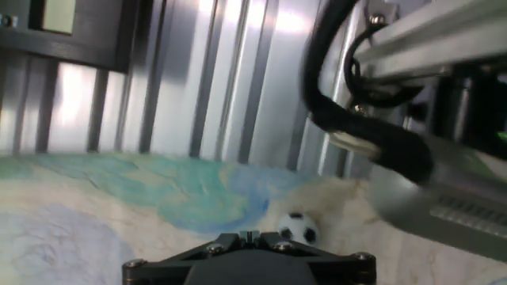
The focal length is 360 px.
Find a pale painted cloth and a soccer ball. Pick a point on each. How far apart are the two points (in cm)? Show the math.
Pale painted cloth: at (101, 210), depth: about 28.5 cm
Soccer ball: at (298, 229), depth: about 26.4 cm
Offset across the image: about 15.4 cm
Depth offset = 28.5 - 26.4 = 2.1 cm
Straight-line distance = sqrt(offset across the image^2 + depth offset^2) = sqrt(15.4^2 + 2.1^2) = 15.5 cm
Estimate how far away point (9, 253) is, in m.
0.287
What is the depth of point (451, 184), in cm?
9.9
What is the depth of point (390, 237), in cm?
29.0
